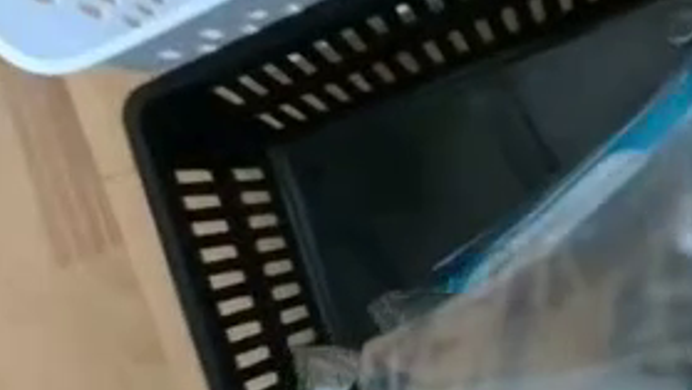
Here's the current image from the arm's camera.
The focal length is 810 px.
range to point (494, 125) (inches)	8.5
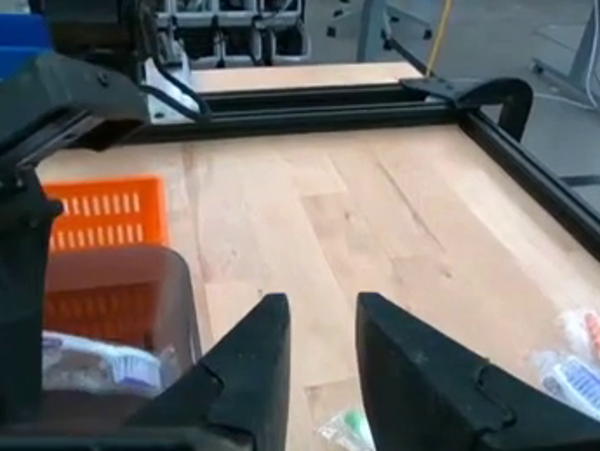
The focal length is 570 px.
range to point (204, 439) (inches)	1.4
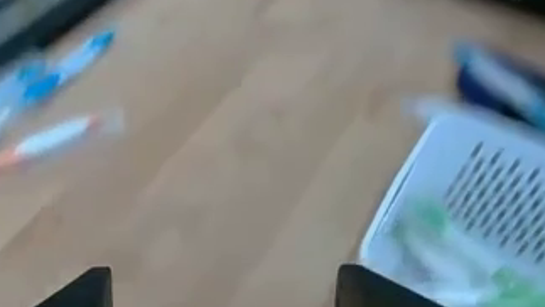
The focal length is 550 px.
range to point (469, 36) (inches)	21.9
